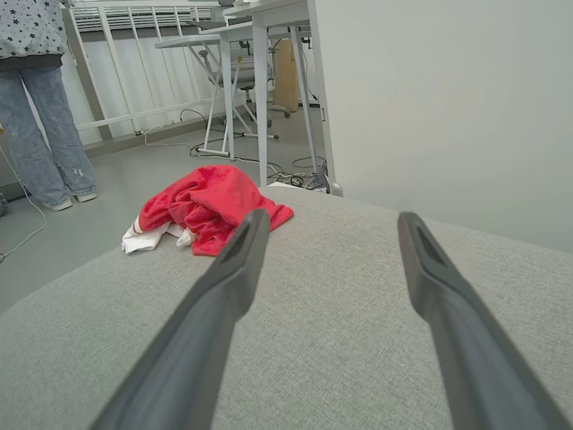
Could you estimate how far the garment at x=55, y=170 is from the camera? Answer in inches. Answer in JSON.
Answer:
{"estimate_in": 66.9}
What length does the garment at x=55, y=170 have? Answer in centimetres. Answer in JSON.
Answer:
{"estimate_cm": 68.7}
